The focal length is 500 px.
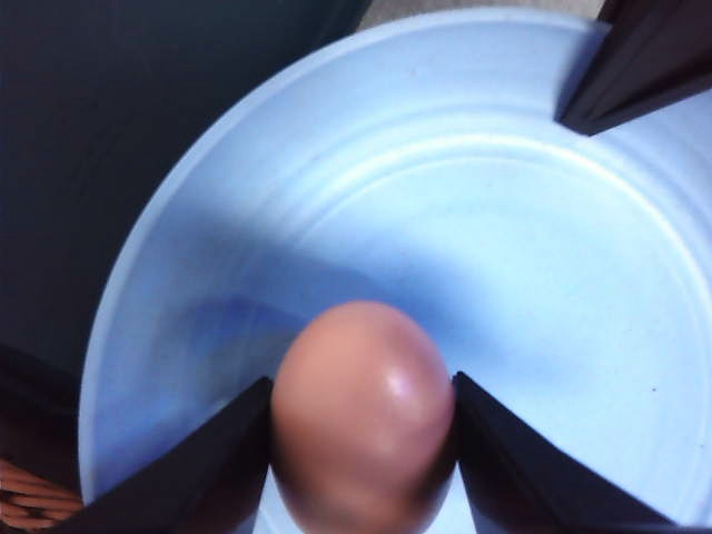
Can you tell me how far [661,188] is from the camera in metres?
0.14

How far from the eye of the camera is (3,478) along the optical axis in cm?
16.2

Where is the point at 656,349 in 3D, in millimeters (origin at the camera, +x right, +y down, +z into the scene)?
(84, 25, 149)

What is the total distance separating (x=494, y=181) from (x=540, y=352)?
5.2cm

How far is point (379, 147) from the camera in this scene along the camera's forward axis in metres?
0.14

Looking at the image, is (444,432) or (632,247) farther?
(632,247)

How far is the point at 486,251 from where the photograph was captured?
0.492 ft

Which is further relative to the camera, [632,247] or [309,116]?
[632,247]

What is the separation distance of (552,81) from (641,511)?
10.2cm

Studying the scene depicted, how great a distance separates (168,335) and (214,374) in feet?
0.06

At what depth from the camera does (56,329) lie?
0.22 metres

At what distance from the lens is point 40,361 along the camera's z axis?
0.710 feet

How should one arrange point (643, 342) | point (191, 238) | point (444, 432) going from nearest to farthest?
point (444, 432) < point (191, 238) < point (643, 342)

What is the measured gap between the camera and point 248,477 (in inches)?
3.86

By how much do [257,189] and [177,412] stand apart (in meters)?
0.06

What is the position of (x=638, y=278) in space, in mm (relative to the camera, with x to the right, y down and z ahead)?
(79, 4, 150)

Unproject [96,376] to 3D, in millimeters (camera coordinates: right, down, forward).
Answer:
(-62, 25, 115)

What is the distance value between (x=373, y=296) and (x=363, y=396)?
0.05 metres

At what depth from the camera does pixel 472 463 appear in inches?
4.02

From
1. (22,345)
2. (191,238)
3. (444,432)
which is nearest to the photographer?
(444,432)

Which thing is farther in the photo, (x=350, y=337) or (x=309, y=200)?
(x=309, y=200)

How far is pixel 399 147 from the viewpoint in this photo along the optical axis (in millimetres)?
143

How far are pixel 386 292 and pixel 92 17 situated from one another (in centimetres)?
19.7
